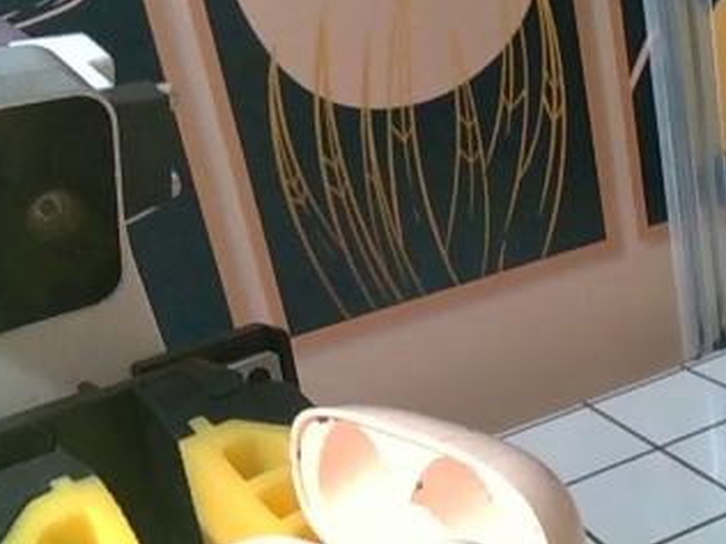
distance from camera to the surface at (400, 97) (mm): 756
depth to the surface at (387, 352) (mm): 789
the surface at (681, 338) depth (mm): 885
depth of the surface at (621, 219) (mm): 840
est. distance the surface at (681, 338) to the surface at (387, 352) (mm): 307
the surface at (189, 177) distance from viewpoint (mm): 713
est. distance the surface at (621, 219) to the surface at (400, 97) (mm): 243
